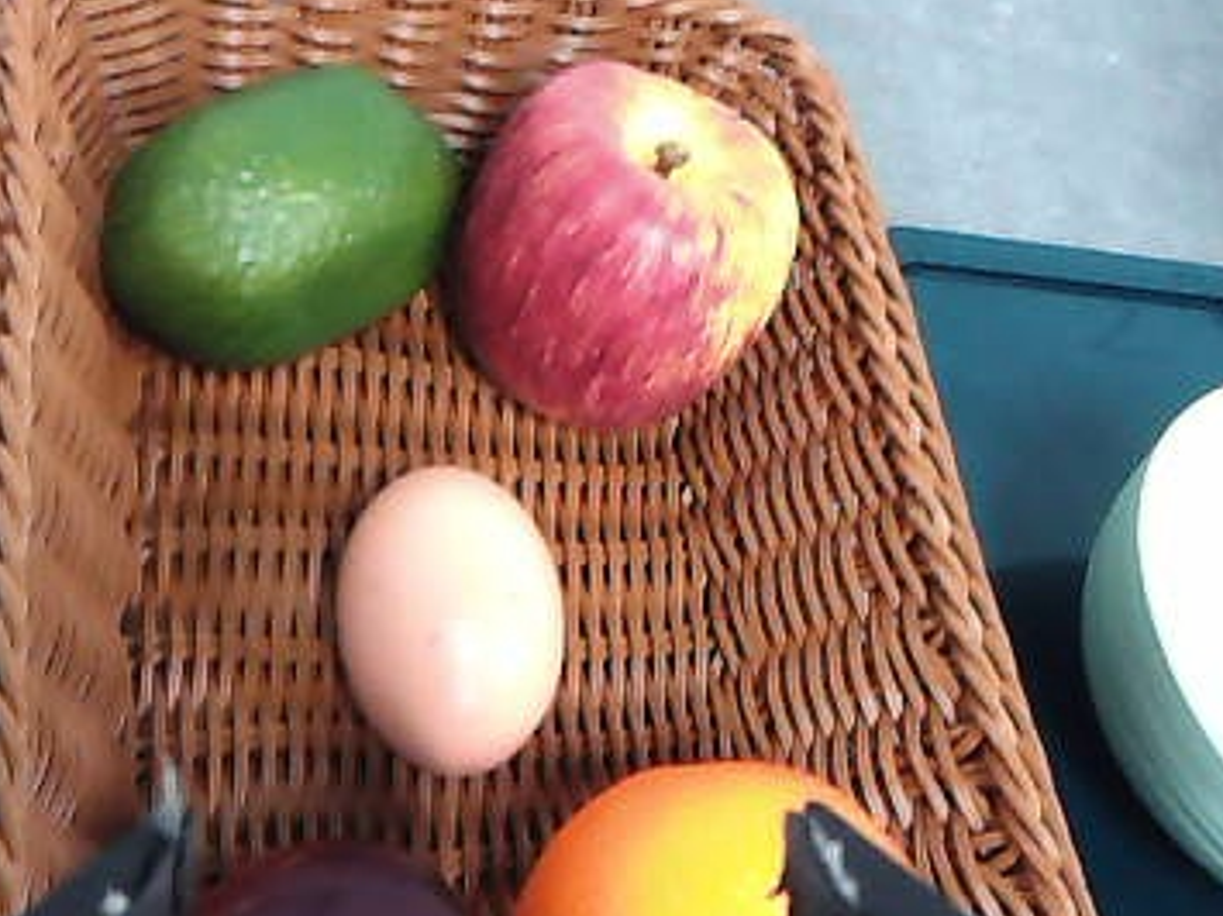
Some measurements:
Would you mind estimating how wide the egg is (mm)? Format: JSON
Answer: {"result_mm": 43}
What is the direct line distance between the apple @ 625,249 and the egg @ 449,587 (mm)? Format: JSON
Answer: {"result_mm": 77}
For my lab report, what is the width of the apple @ 625,249 (mm)? Format: JSON
Answer: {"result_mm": 67}
How long is it, the green fruit (mm)? Format: JSON
Answer: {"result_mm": 74}
